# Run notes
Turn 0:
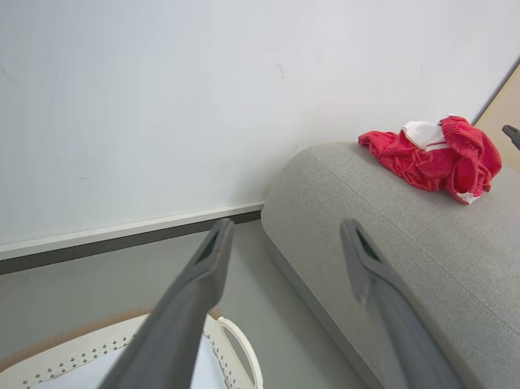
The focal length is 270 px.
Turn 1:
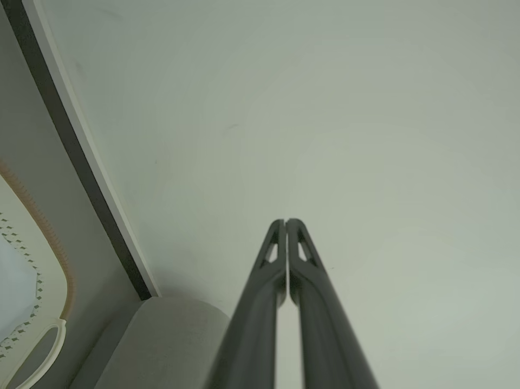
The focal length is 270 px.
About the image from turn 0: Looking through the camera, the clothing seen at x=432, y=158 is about 44 cm away.
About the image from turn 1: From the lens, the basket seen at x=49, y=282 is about 43 cm away.
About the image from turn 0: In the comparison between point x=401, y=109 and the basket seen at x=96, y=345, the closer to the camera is the basket seen at x=96, y=345.
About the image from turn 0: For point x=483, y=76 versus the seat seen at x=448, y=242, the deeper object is point x=483, y=76.
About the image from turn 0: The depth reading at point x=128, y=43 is 39 cm.
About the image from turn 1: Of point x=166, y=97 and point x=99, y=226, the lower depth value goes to point x=166, y=97.
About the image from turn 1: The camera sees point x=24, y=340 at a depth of 39 cm.
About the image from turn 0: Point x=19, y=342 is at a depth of 41 cm.
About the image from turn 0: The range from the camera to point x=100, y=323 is 33 cm.
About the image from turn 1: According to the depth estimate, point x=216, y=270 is 75 cm from the camera.
